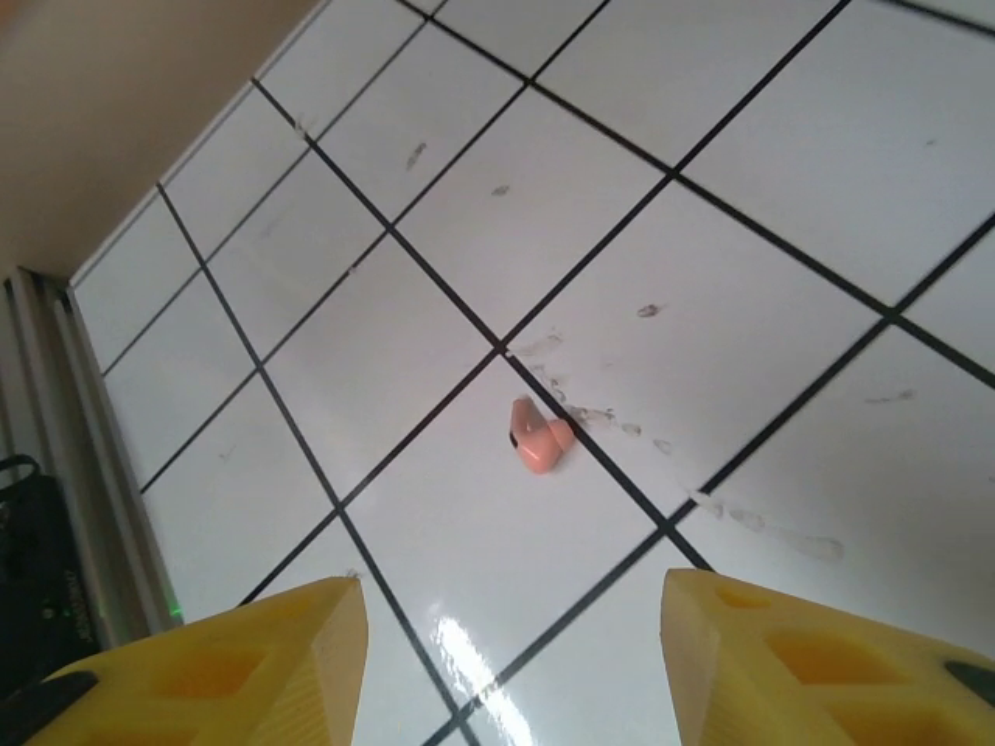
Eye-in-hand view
| depth at the metal rail at (38, 404) (millimeters) | 413 |
